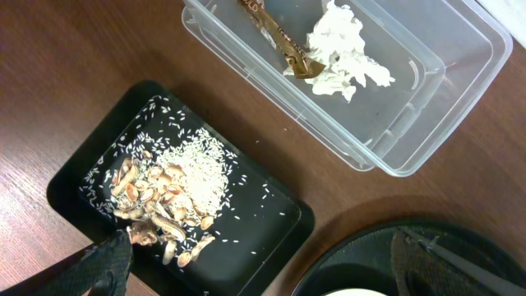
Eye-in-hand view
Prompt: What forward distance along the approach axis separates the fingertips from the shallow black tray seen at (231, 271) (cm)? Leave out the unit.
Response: 16.8

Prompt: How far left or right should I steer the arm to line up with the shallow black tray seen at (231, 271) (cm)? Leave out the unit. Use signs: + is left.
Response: +4.2

